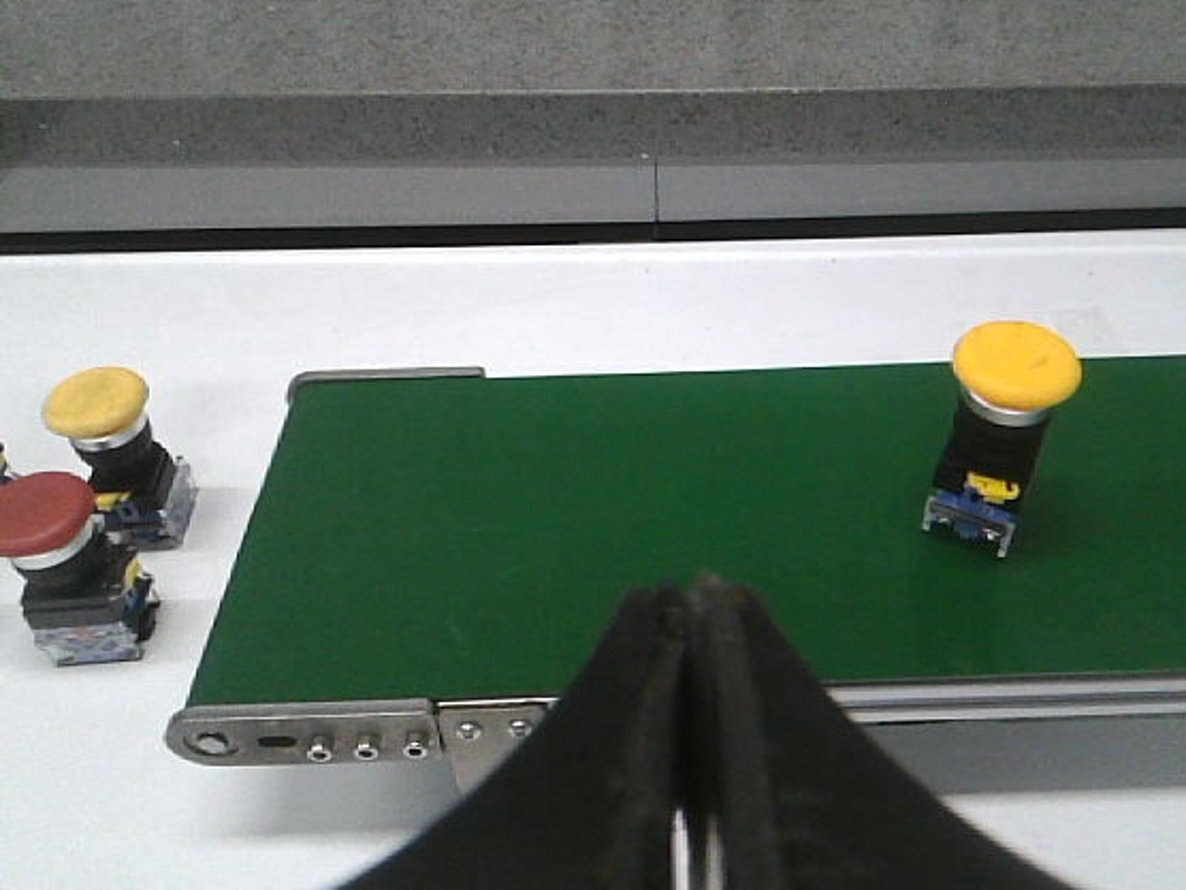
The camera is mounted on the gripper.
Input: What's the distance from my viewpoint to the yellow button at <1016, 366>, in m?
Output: 0.324 m
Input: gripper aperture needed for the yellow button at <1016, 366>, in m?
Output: 0.037 m
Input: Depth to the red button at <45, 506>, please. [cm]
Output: 36.7 cm
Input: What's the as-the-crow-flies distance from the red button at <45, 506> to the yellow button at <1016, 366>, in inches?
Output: 13.0 in
